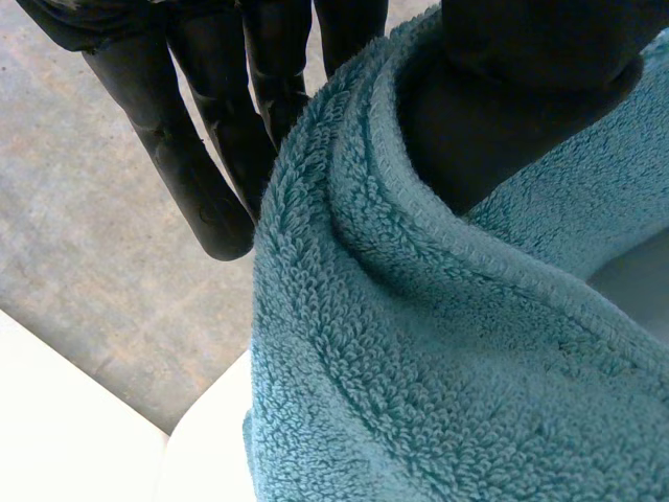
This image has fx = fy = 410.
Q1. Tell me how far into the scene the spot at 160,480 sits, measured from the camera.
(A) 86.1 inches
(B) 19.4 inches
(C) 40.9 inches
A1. B

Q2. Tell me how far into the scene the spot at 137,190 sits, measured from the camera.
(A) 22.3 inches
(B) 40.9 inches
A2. A

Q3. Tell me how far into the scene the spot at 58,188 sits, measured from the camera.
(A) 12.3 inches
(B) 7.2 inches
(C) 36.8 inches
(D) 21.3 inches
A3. D

